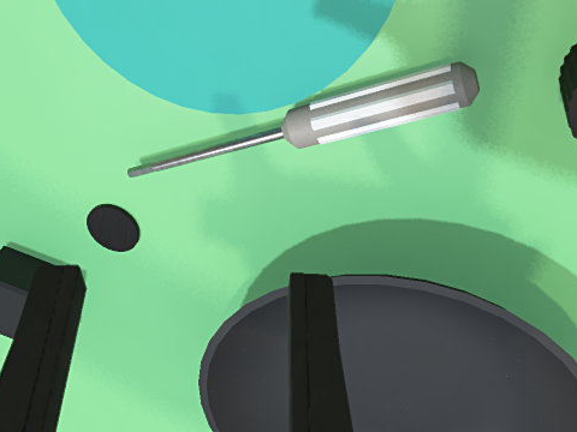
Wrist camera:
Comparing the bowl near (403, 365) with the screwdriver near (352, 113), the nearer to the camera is the screwdriver.
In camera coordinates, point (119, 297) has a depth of 0.250 meters.
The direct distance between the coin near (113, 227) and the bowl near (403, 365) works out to 0.111 meters.
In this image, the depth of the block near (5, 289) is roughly 0.234 meters.
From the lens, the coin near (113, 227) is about 0.227 meters away.
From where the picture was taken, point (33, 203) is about 0.233 meters away.
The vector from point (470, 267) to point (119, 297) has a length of 0.129 meters.
